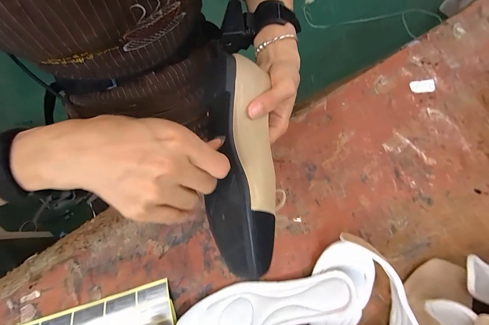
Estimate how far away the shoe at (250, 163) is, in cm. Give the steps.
Edges: (240, 55), (240, 277)
Real size across the line of sight ≈ 22.6 cm
Apparent size = 277 - 55 = 222 px
Focal length ≈ 250 px
Depth = focal length × real size / apparent size = 250 × 22.6 / 222 = 25.5 cm
